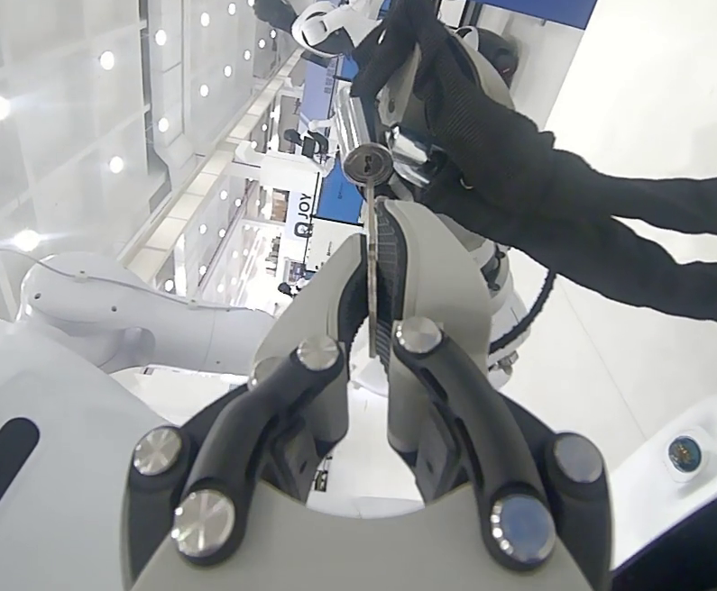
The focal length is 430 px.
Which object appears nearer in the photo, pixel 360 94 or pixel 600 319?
pixel 360 94

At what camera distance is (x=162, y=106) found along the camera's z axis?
4903 mm

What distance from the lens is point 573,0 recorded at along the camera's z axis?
0.969 metres

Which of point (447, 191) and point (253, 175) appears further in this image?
point (253, 175)

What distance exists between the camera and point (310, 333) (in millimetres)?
96

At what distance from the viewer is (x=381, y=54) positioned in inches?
6.22

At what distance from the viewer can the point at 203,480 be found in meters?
0.067

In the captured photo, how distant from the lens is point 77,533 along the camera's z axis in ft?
0.910

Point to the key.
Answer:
(368, 182)

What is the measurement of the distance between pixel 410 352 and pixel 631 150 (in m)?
0.479

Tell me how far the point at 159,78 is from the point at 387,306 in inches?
225.36

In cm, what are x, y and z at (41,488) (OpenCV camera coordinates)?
(-19.7, 12.2, 27.6)

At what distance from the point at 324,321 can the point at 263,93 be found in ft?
22.105

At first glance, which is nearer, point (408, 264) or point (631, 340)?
point (408, 264)

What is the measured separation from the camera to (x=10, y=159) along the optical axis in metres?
3.372

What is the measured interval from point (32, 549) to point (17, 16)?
4.451m

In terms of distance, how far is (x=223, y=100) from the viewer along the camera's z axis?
232.76 inches

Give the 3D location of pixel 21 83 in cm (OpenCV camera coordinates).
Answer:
(-279.4, -173.2, 324.5)
